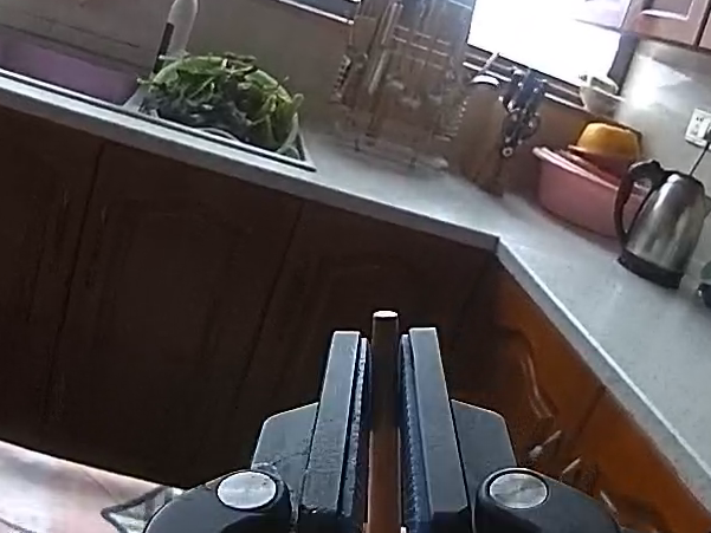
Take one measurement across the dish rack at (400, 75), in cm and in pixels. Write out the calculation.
Actual size: about 27.4 cm
Edges: (347, 45), (464, 80)
Apparent size = sqrt((464 - 347)^2 + (80 - 45)^2) = 122 px
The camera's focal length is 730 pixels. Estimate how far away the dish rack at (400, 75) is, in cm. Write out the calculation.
Distance from the camera = focal length * actual size / apparent size = 730 * 27.4 / 122 = 164.0 cm
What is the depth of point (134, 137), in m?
1.155
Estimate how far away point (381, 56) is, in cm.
157.3
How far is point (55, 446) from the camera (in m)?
1.287
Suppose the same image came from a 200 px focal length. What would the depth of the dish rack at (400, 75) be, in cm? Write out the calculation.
Distance from the camera = focal length * actual size / apparent size = 200 * 27.4 / 122 = 44.9 cm
